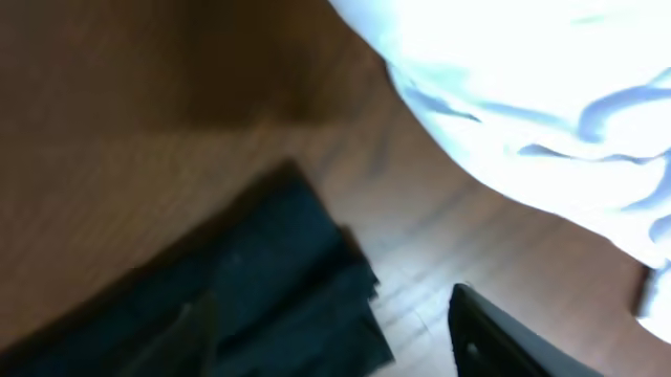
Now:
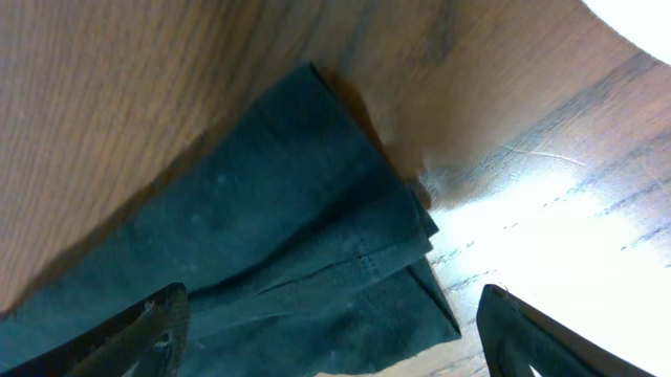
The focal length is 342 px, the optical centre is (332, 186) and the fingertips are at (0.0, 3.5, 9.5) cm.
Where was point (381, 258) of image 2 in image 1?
[345, 309]
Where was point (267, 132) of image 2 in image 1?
[270, 220]
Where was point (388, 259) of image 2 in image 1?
[350, 310]
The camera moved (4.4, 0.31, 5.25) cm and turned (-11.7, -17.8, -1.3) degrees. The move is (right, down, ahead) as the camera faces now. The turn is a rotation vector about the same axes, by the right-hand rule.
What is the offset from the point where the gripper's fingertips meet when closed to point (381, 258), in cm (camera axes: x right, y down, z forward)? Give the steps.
In image 1: (345, 309)
Lens distortion: small
With the camera's turn undone = (345, 309) rotated by (11.7, 17.8, 1.3) degrees = (451, 240)
Disparity in x = 451 - 381 = 70 px
Pixels from centre = 451 - 332 = 119 px
Depth = (focal length × move right - pixels from centre × move ahead) / disparity = (342 × 4.4 - 119 × 5.25) / 70 = (1504.8 - 624.75) / 70 = 880.05 / 70 = 12.6 cm
Right of the camera = (x - centre x) × depth / focal length = (381 - 332) × 12.6 / 342 = 1.8 cm
Down from the camera = (y - centre y) × depth / focal length = (258 - 186) × 12.6 / 342 = 2.7 cm
Offset = (right, down, depth) - fingertips = (1.8, 2.7, 12.6) - (0.0, 3.5, 9.5) = (1.8, -0.8, 3.1) cm
Would closing now pinch that exact spot? no
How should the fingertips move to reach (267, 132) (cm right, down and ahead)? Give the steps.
In image 1: (270, 220)
Lens distortion: small
With the camera's turn undone = (270, 220) rotated by (11.7, 17.8, 1.3) degrees = (378, 149)
Disparity in x = 378 - 267 = 111 px
Pixels from centre = 378 - 332 = 46 px
Depth = (focal length × move right - pixels from centre × move ahead) / disparity = (342 × 4.4 - 46 × 5.25) / 111 = (1504.8 - 241.5) / 111 = 1263.3 / 111 = 11.4 cm
Right of the camera = (x - centre x) × depth / focal length = (267 - 332) × 11.4 / 342 = -2.2 cm
Down from the camera = (y - centre y) × depth / focal length = (132 - 186) × 11.4 / 342 = -1.8 cm
Offset = (right, down, depth) - fingertips = (-2.2, -1.8, 11.4) - (0.0, 3.5, 9.5) = (-2.2, -5.3, 1.9) cm
Would closing now pinch that exact spot? no
